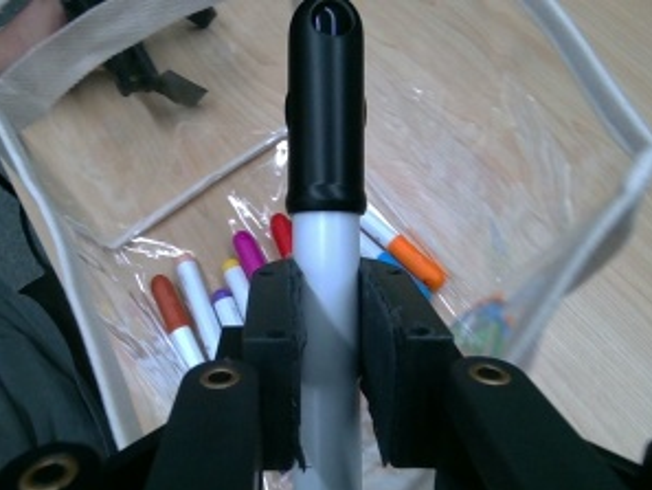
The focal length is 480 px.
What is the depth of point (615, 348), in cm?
32.1
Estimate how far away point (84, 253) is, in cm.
37.8
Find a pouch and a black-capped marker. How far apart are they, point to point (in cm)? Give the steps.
Pouch: pixel (42, 60), depth ~ 23.7 cm
Black-capped marker: pixel (326, 132), depth ~ 10.0 cm
Difference across the image ~ 15.0 cm
Depth difference = 23.7 - 10.0 = 13.7 cm
Total distance = sqrt(difference across the image**2 + depth difference**2) = sqrt(15.0**2 + 13.7**2) = 20.3 cm
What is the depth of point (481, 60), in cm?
42.0
